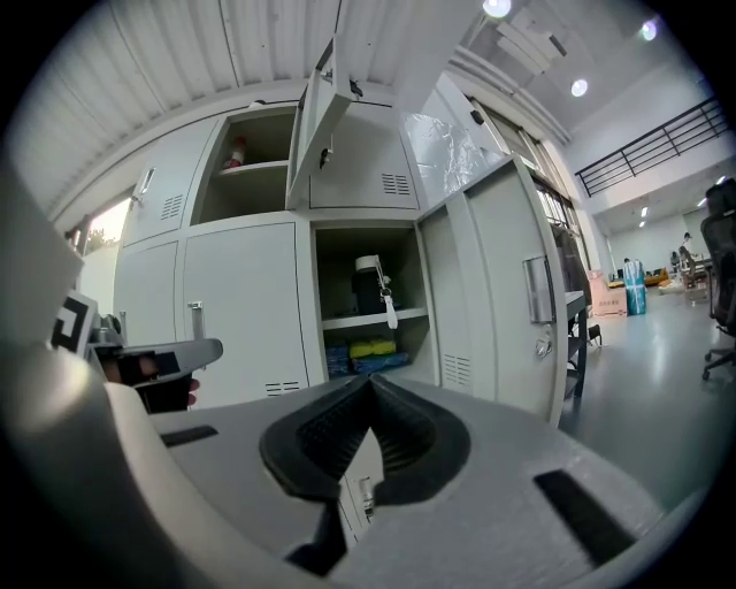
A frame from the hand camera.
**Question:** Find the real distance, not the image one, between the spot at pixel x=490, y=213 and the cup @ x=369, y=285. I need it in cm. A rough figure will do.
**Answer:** 31 centimeters.

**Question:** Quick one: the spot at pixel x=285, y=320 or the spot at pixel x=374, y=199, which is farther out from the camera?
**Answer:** The spot at pixel x=374, y=199.

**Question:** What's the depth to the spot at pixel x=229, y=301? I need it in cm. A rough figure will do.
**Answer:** 28 centimeters.

